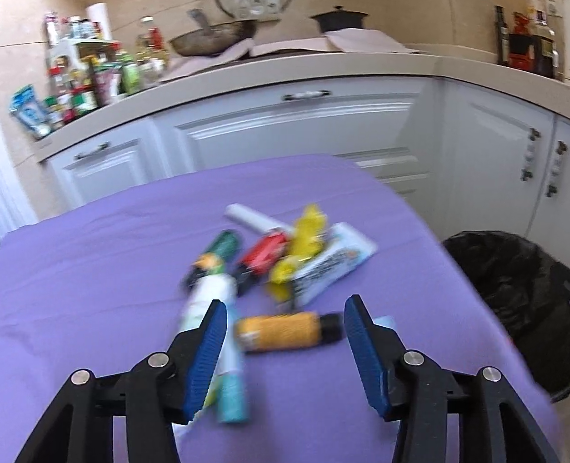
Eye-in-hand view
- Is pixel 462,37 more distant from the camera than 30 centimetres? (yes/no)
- yes
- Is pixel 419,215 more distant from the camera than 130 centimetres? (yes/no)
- no
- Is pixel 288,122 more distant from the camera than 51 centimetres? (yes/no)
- yes
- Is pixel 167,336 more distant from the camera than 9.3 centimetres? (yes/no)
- yes
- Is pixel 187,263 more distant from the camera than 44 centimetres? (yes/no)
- no
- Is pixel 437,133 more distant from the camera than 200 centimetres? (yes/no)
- no
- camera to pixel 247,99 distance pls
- 61.8 centimetres
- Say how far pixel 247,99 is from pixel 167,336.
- 58.3 centimetres
